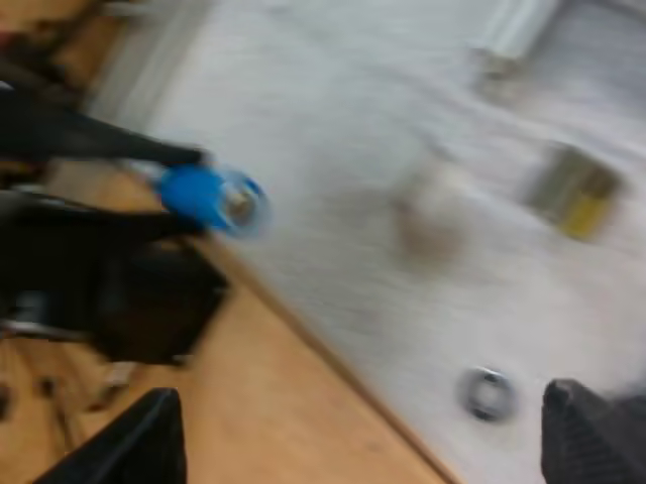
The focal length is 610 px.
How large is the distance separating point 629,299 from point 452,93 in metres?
0.183

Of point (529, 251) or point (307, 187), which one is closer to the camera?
point (529, 251)

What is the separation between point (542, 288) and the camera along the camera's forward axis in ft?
1.218

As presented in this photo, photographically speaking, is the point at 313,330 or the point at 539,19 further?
the point at 313,330

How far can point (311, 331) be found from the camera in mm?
460

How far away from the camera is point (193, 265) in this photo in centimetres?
52.4

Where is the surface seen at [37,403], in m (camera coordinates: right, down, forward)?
(-0.296, 0.154, 0.626)

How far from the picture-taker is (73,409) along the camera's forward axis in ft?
1.953

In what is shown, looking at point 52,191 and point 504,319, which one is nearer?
point 504,319

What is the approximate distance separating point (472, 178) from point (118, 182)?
0.386 meters

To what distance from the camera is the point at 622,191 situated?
0.356m

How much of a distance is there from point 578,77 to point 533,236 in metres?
0.104

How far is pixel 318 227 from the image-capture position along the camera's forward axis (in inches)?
18.69

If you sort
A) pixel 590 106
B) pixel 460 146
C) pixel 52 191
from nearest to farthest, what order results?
pixel 590 106 < pixel 460 146 < pixel 52 191

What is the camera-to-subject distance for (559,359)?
35.7 centimetres

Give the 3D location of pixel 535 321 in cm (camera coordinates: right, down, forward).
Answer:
(12.2, 4.2, 36.9)

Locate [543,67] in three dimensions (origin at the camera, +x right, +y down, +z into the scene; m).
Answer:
(0.137, -0.119, 0.399)

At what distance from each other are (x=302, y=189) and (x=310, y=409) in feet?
0.562

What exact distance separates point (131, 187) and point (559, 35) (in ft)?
1.379

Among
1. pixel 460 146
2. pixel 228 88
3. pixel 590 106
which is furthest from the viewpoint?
pixel 228 88

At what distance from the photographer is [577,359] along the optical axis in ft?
1.154

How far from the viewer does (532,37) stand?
0.392 meters

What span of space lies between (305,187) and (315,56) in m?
0.112
